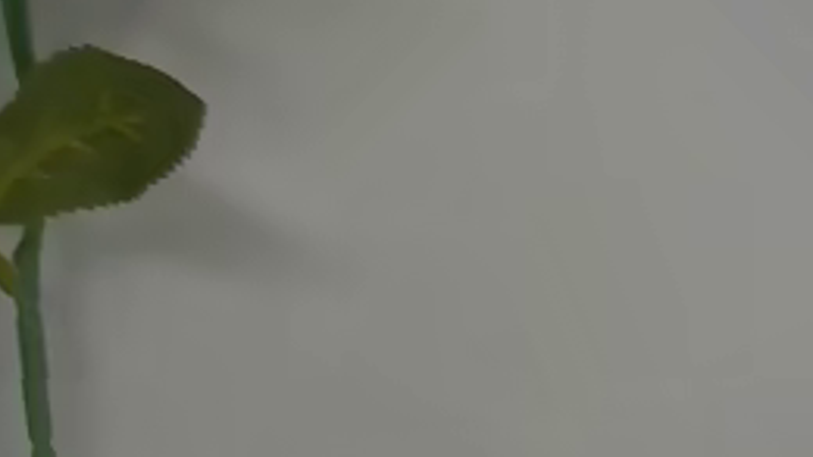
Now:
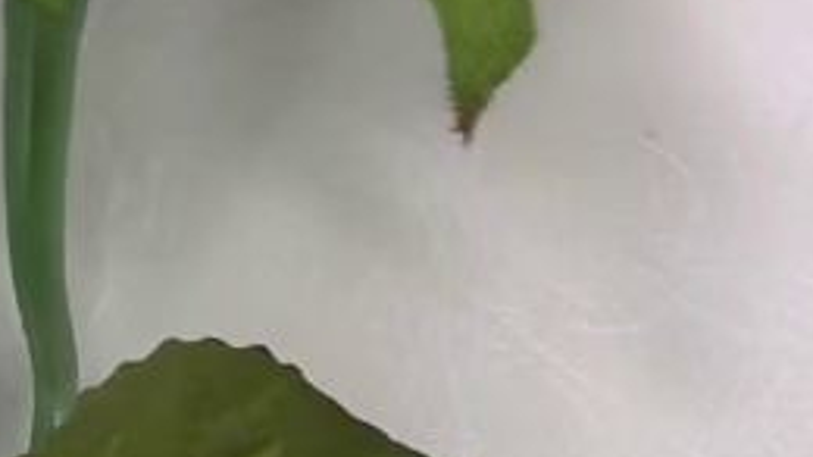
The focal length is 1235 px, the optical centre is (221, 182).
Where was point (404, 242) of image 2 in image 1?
[201, 52]
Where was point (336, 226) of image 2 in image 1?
[168, 48]
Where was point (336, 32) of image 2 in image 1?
out of view
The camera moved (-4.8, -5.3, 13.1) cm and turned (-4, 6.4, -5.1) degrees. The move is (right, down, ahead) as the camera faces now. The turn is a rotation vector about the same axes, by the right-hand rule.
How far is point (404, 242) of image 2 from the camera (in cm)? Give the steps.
In image 1: (201, 52)
Lens distortion: small
Without the rotation = (201, 52) rotated by (4, -6.4, 5.1) degrees = (77, -45)
Shift in x = 77 − 404 = -327 px
Pixels from centre = 77 − 221 = -144 px
Depth = (focal length × move right − pixels from centre × move ahead) ÷ shift = (1235 × (-4.8) − (-144) × 13.1) ÷ (-327) = (-5928 − (-1886.4)) ÷ (-327) = -4041.6 ÷ (-327) = 12.4 cm
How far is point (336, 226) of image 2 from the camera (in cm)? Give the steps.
In image 1: (168, 48)
Lens distortion: small
Without the rotation = (168, 48) rotated by (4, -6.4, 5.1) degrees = (44, -52)
Shift in x = 44 − 336 = -292 px
Pixels from centre = 44 − 221 = -177 px
Depth = (focal length × move right − pixels from centre × move ahead) ÷ shift = (1235 × (-4.8) − (-177) × 13.1) ÷ (-292) = (-5928 − (-2318.7)) ÷ (-292) = -3609.3 ÷ (-292) = 12.4 cm
